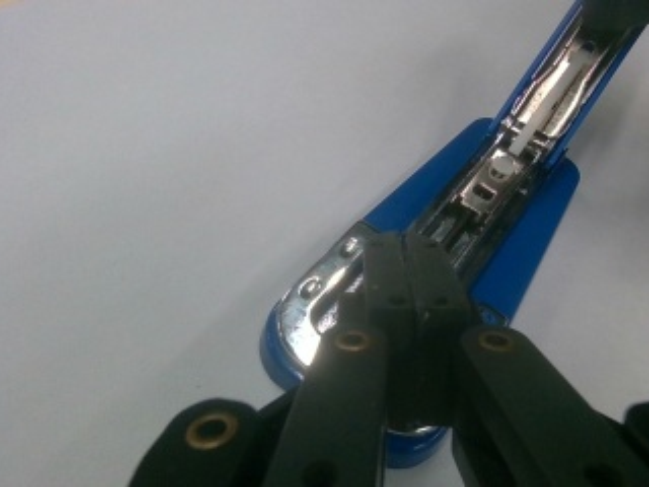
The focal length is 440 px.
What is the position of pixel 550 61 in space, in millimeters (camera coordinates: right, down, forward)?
(81, -65, 151)

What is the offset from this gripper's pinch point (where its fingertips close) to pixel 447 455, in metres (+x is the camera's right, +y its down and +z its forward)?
(0.014, 0.048, 0.001)

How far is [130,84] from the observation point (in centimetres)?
19.1

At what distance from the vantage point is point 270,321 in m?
0.121

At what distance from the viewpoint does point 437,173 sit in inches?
6.04

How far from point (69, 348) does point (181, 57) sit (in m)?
0.137

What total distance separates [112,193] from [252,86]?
7.7cm

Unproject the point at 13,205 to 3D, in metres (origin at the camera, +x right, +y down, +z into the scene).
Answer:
(-0.102, -0.012, 0.151)

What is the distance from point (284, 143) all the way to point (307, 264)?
0.189 ft

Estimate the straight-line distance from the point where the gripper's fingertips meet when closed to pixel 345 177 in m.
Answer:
0.066

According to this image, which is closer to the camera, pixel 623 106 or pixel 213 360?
pixel 213 360

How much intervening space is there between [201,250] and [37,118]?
0.090 m

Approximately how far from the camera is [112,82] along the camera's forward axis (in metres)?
0.190

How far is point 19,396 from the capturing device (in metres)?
0.118

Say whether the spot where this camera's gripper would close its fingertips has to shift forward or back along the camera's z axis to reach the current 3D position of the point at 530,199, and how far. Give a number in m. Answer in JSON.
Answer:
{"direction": "forward", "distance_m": 0.033}

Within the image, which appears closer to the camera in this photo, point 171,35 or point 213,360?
point 213,360

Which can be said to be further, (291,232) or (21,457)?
(291,232)

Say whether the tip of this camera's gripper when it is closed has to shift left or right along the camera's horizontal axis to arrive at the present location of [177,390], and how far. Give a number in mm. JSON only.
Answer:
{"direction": "left", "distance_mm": 57}

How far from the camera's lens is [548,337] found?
135 millimetres

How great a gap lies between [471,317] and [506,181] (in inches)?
2.93

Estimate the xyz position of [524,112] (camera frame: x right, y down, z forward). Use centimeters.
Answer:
(6.9, -4.5, 14.7)

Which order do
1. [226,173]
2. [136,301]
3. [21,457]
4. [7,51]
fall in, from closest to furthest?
[21,457] → [136,301] → [226,173] → [7,51]

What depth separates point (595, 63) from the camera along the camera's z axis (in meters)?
0.148

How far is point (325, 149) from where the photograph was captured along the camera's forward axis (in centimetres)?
17.7

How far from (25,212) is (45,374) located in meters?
0.059

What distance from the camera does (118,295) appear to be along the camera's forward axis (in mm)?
136

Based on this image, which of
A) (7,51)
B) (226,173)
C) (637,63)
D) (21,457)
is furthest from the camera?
(637,63)
